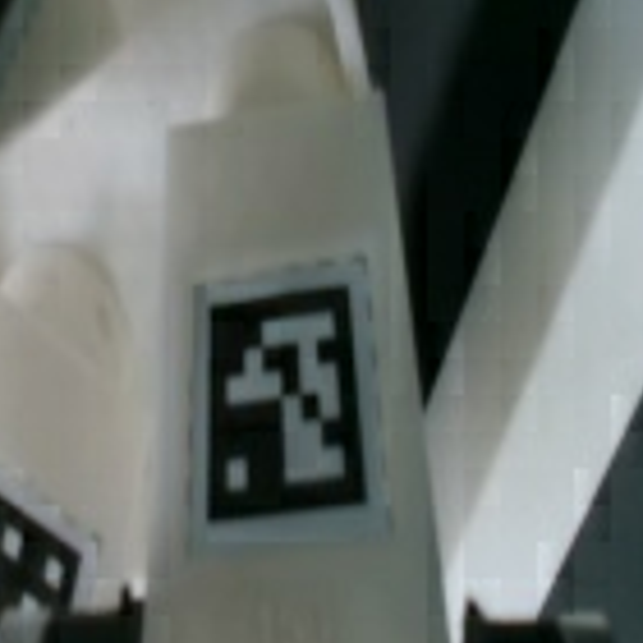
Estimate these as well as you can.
I'd like the distance from the camera to point 48,153.
Approx. 14.7 centimeters
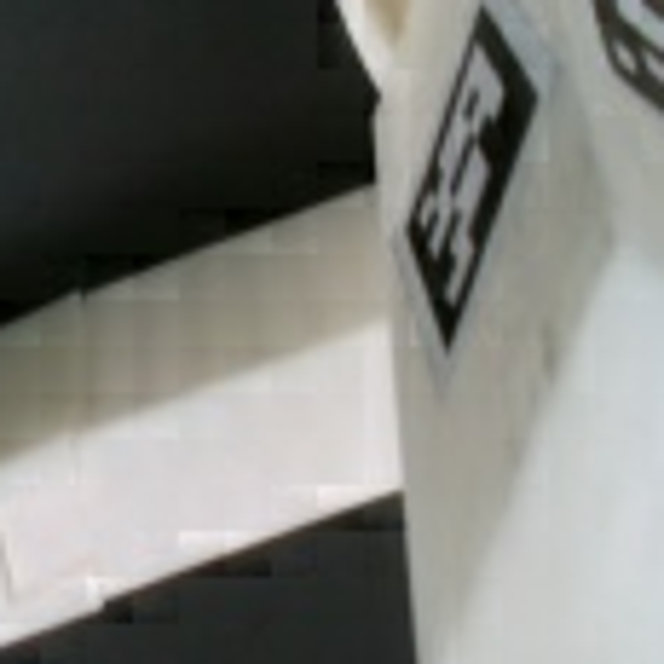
I'd like the distance from the camera to point 233,181.
Approx. 17.7 centimeters
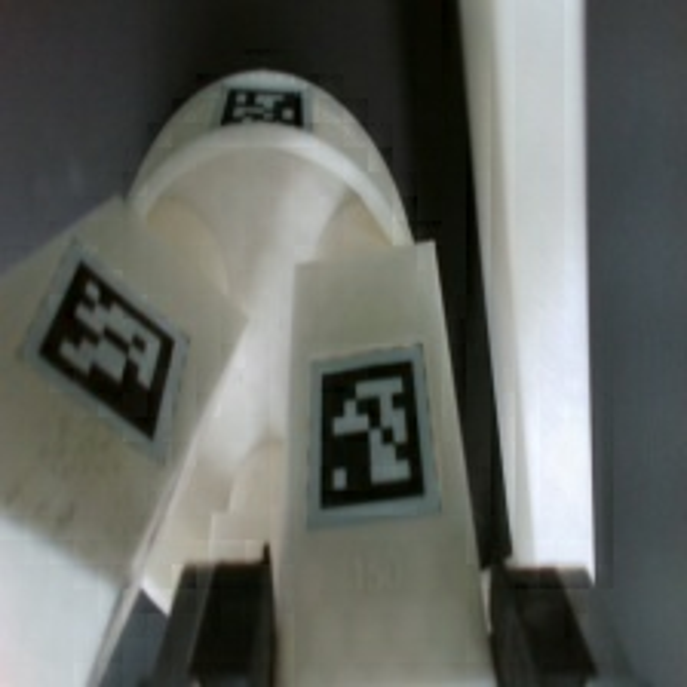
I'd like the distance from the camera to point 590,323.
Approx. 18.0 centimeters
